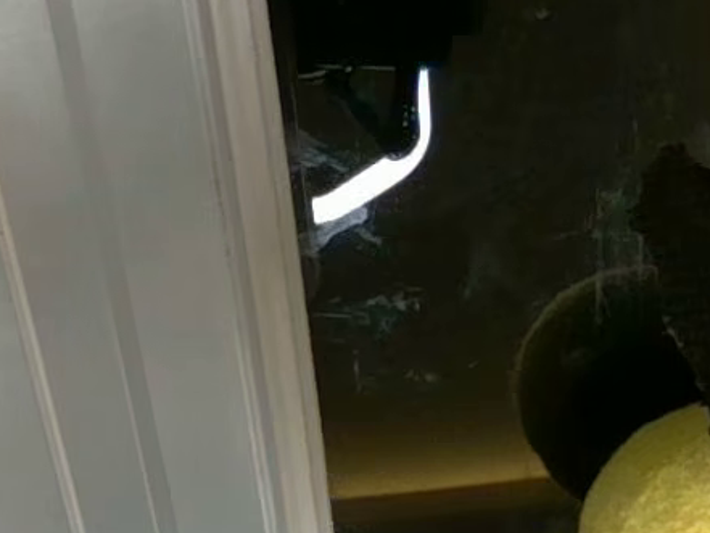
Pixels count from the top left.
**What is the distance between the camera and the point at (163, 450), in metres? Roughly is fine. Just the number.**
0.17

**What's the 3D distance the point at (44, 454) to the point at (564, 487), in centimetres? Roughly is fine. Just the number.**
13

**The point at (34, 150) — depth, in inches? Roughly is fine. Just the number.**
6

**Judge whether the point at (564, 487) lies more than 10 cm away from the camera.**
Yep

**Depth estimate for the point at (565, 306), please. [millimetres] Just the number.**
232

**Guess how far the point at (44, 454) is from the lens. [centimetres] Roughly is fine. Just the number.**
17

